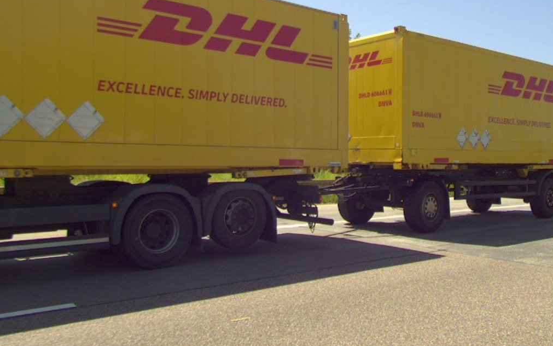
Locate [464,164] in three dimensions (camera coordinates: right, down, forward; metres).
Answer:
(4.20, -0.18, 11.84)

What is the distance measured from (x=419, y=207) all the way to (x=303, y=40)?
13.7 feet

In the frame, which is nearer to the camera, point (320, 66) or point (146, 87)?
point (146, 87)

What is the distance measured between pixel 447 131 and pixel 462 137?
0.55 meters

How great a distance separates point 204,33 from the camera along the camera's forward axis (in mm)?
7879

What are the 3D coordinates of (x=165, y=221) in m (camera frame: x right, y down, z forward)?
(-1.58, 0.67, 7.92)

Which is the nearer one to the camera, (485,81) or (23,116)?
(23,116)

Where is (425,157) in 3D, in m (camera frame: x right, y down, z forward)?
(3.05, -0.30, 10.90)

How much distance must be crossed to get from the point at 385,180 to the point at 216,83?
491 centimetres

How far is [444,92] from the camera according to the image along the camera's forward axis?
1119cm

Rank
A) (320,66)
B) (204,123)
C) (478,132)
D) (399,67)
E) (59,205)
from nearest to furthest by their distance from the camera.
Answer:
1. (59,205)
2. (204,123)
3. (320,66)
4. (399,67)
5. (478,132)

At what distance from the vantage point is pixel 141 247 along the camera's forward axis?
739 cm

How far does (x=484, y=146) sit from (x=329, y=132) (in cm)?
470

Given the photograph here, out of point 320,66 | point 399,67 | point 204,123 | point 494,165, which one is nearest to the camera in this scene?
point 204,123

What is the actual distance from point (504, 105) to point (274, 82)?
6.75 metres

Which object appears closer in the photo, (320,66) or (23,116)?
(23,116)

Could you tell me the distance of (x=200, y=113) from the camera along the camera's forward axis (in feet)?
25.9

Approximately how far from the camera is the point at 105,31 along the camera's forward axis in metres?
7.04

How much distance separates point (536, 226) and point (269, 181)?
6323 millimetres

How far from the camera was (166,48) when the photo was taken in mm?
7529

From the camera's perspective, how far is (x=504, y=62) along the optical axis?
494 inches

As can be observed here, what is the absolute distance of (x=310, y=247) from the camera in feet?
30.0

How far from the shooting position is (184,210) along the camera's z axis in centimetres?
778
